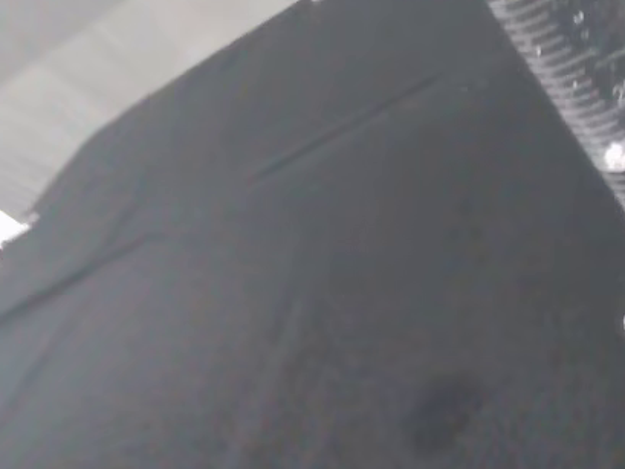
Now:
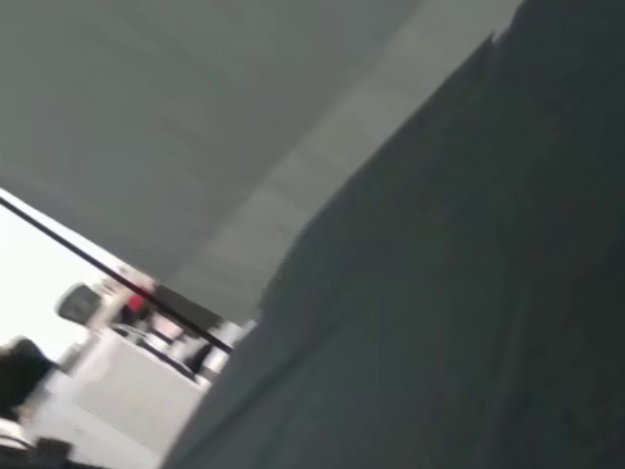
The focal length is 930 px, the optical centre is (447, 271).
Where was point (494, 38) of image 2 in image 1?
out of view
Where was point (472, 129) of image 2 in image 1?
[281, 89]
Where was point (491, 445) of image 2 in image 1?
[264, 395]
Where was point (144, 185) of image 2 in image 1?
out of view
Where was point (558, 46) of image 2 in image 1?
[371, 33]
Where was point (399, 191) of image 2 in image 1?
[200, 130]
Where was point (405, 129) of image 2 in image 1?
[212, 63]
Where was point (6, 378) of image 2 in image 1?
out of view
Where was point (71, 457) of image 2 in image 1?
out of view
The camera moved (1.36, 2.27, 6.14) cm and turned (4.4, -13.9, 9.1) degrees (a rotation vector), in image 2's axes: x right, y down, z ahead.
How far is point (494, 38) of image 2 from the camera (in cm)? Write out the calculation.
Same point in image 1: out of view, so can't triangulate
Estimated depth ≈ 74.0 cm
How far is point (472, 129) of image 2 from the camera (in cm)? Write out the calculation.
Same point in image 1: (281, 89)
Lens distortion: small
Without the rotation = (281, 89) rotated by (-4.4, 13.9, -9.1) degrees = (488, 175)
Shift in y = 175 − 129 = 46 px
Pixels from centre = 175 − 271 = -96 px
Depth = (focal length × move down − pixels from centre × move ahead) / shift = (930 × 2.27 − (-96) × 6.14) / 46 = (2111.1 − (-589.44)) / 46 = 2700.54 / 46 = 58.7 cm
